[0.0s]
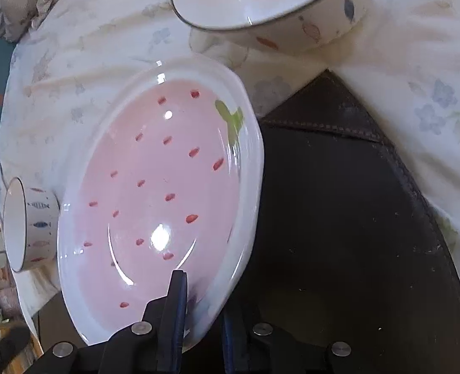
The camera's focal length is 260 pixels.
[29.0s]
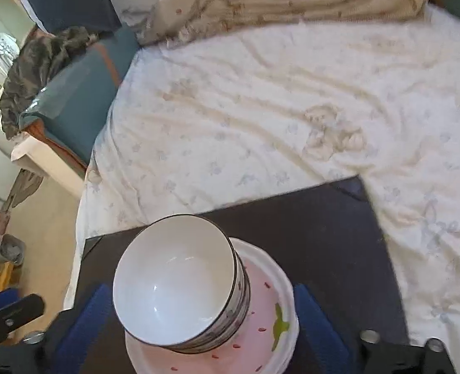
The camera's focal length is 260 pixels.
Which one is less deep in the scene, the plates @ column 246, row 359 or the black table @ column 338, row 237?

the plates

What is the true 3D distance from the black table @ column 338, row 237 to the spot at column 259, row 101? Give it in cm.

32.2 cm

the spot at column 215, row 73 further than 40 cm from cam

yes

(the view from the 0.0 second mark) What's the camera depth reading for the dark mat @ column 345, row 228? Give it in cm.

11.1 cm

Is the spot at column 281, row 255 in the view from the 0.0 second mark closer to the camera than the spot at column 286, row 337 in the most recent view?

yes

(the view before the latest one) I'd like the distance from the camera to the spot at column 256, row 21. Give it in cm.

9.3 cm

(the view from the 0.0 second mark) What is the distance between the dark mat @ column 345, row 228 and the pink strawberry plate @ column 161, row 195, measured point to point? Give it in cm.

10.9 cm

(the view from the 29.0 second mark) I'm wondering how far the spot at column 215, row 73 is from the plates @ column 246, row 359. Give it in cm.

65.7 cm

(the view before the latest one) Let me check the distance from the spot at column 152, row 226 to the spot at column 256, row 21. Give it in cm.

13.1 cm

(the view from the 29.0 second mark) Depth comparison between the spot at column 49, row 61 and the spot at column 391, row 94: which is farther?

the spot at column 49, row 61

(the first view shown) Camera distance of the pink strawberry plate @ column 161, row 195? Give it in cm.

15.9 cm

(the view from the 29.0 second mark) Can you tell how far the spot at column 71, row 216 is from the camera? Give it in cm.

128.3 cm

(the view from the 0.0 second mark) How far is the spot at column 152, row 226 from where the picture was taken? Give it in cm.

15.9 cm

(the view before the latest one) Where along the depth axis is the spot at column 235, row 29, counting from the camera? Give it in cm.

9.9 cm

